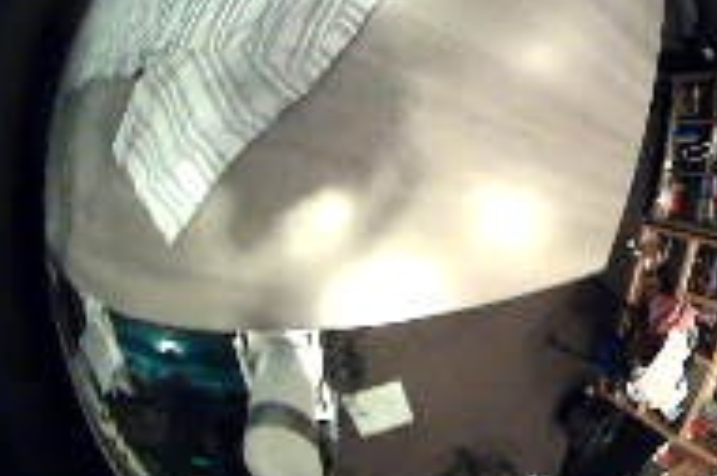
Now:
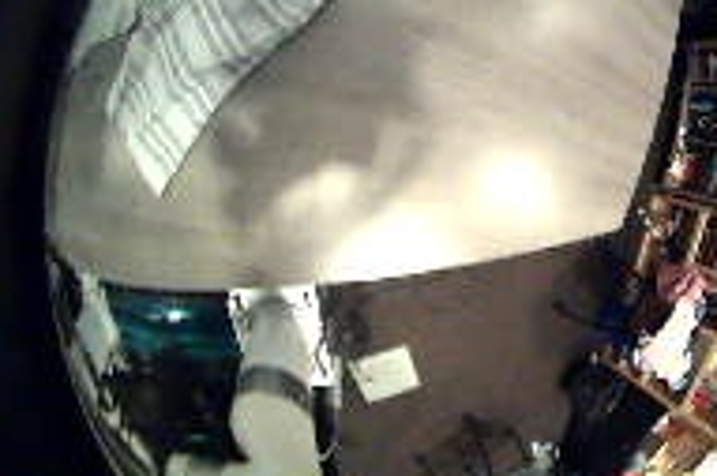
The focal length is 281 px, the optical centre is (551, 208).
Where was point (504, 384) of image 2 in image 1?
[499, 419]
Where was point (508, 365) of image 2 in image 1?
[502, 400]
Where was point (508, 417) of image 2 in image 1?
[505, 451]
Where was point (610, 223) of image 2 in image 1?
[596, 265]
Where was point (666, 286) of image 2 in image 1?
[658, 317]
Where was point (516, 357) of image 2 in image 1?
[510, 392]
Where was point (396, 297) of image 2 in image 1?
[390, 334]
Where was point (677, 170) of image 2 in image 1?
[665, 201]
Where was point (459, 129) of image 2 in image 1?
[452, 186]
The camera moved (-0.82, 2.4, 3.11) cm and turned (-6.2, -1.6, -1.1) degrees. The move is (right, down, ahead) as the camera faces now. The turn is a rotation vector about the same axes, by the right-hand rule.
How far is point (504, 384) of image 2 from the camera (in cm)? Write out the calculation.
Same point in image 1: (499, 419)
Lens distortion: too large to triangulate
Depth by eye: about 159.6 cm
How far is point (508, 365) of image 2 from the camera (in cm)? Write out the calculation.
Same point in image 1: (502, 400)
Lens distortion: too large to triangulate
Depth by eye: about 157.0 cm
